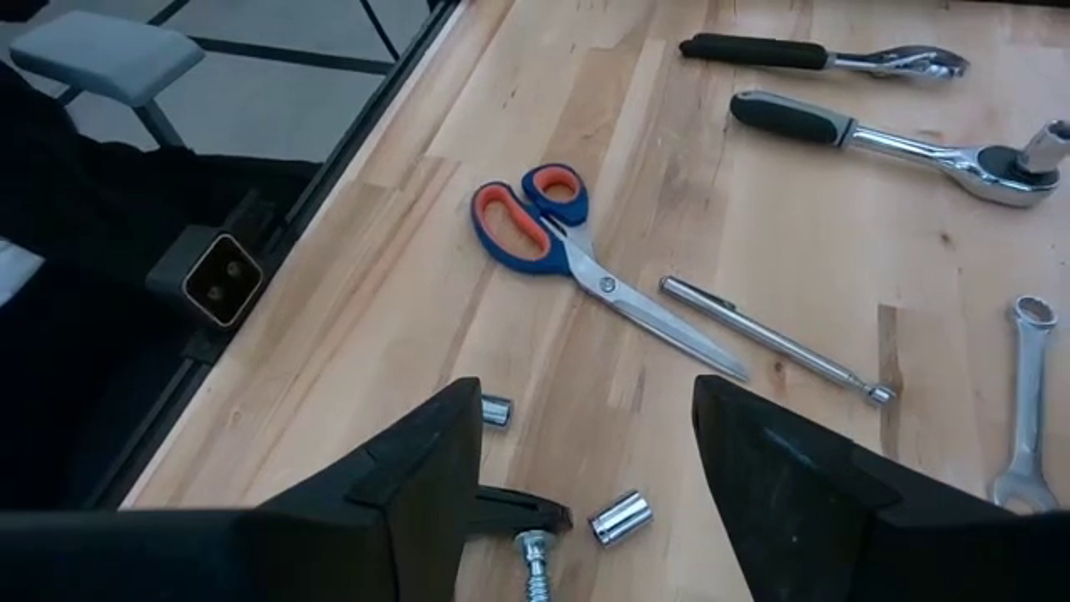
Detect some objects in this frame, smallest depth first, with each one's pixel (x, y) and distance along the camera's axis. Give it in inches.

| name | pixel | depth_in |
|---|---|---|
| silver socket | [629, 512] | 9.6 |
| silver telescopic magnet pen | [724, 311] | 11.9 |
| blue orange scissors | [555, 214] | 13.7 |
| gray stool | [131, 64] | 20.9 |

